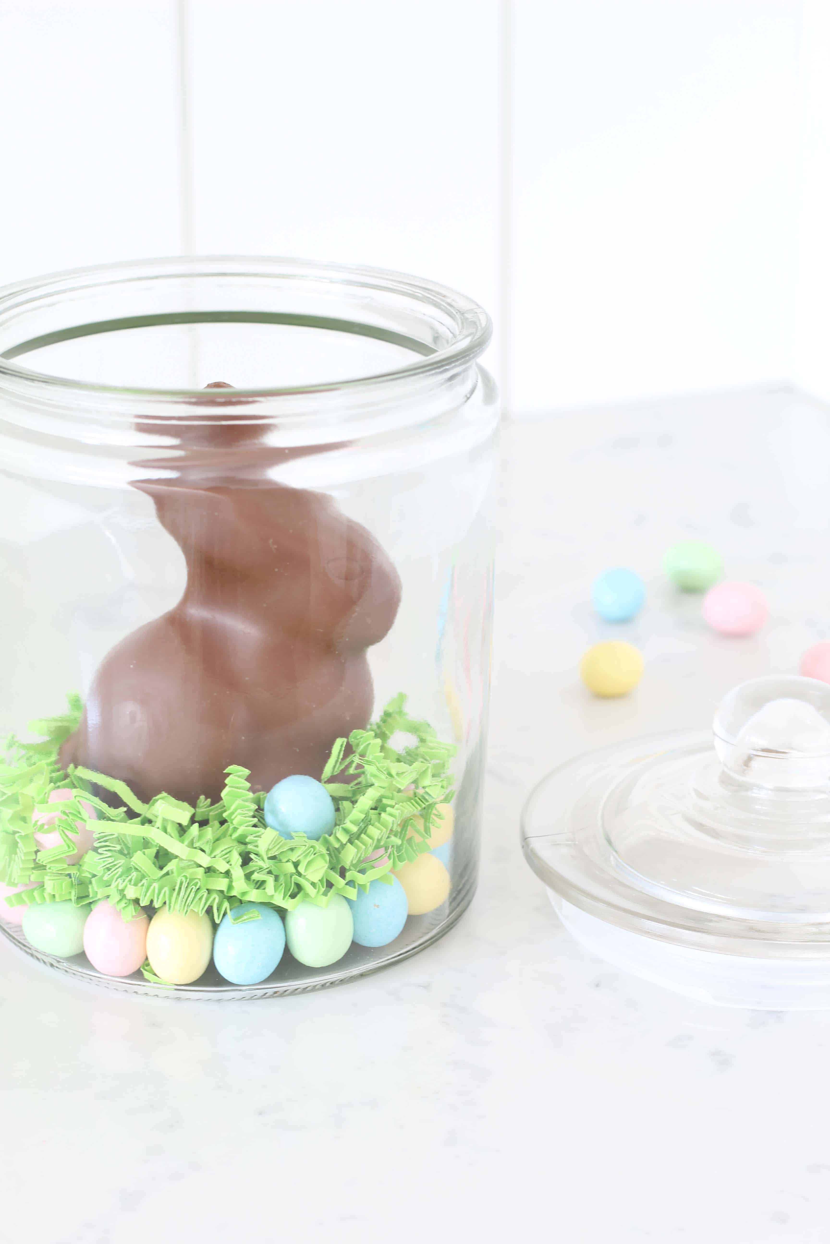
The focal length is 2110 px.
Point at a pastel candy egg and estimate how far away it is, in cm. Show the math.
Position in the image: (249, 943)
Edge pixels: (233, 983), (265, 903)
Span in the image = √((265 − 233)² + (983 − 903)²) = 86 px
Physical span ≈ 2.6 cm
Distance = focal length × physical span ÷ span in the image = 2110 × 2.6 ÷ 86 = 63.8 cm
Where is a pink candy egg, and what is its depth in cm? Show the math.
Position in the image: (56, 834)
Edge pixels: (55, 790), (76, 862)
Span in the image = √((76 − 55)² + (862 − 790)²) = 75 px
Physical span ≈ 2.3 cm
Distance = focal length × physical span ÷ span in the image = 2110 × 2.3 ÷ 75 = 64.7 cm
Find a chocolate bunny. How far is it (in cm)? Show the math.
Position in the image: (244, 632)
Edge pixels: (169, 792), (311, 449)
Span in the image = √((311 − 169)² + (792 − 449)²) = 371 px
Physical span ≈ 11.3 cm
Distance = focal length × physical span ÷ span in the image = 2110 × 11.3 ÷ 371 = 64.3 cm
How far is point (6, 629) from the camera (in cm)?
69.9
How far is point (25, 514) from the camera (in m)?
0.664
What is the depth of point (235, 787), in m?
0.636
